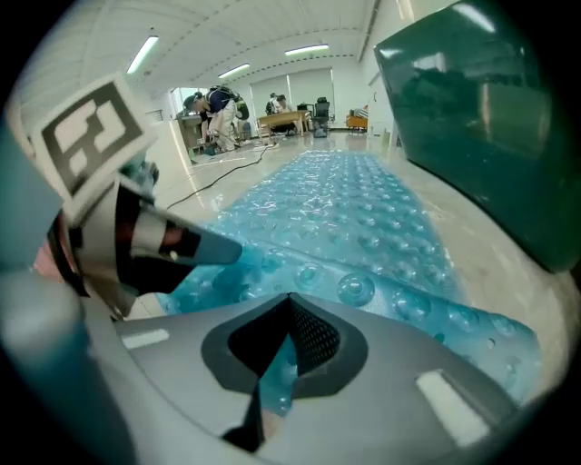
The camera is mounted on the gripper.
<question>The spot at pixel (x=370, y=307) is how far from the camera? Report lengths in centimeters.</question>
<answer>10.6</answer>
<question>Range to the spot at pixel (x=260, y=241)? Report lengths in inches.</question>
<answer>7.7</answer>
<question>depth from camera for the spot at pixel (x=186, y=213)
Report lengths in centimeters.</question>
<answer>32.1</answer>
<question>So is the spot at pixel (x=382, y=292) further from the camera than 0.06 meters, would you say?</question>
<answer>yep</answer>
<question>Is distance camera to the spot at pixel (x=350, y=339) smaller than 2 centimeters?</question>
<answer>nope</answer>
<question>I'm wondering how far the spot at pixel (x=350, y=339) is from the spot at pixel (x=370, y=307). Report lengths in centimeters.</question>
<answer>7.5</answer>
